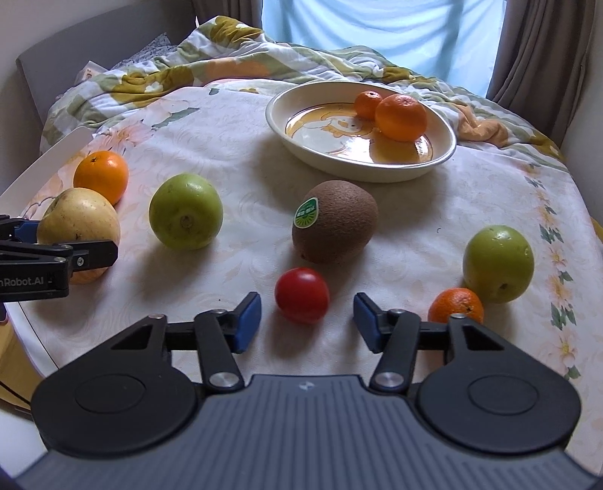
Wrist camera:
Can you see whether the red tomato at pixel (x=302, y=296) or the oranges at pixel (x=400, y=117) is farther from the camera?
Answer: oranges
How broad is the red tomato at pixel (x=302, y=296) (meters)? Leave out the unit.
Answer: 0.03
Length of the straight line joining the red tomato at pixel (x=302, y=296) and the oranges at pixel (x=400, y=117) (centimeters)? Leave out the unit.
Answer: 21
